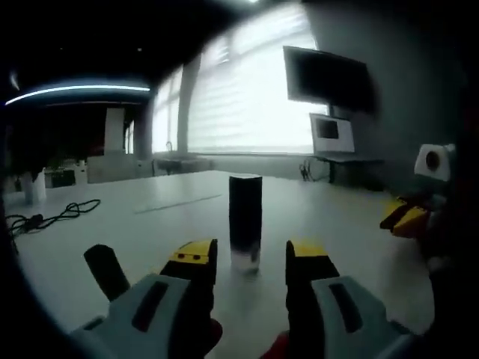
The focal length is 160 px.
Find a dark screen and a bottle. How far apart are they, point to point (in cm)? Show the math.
Dark screen: pixel (328, 78), depth ~ 68.2 cm
Bottle: pixel (245, 222), depth ~ 16.4 cm
Offset across the image ~ 74.8 cm
Depth offset = 68.2 - 16.4 = 51.8 cm
Distance = sqrt(offset across the image**2 + depth offset**2) = sqrt(74.8**2 + 51.8**2) = 91.0 cm
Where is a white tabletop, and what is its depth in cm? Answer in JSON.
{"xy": [149, 225], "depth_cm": 28.4}
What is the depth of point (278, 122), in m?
1.253
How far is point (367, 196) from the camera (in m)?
0.457
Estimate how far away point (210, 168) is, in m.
1.870
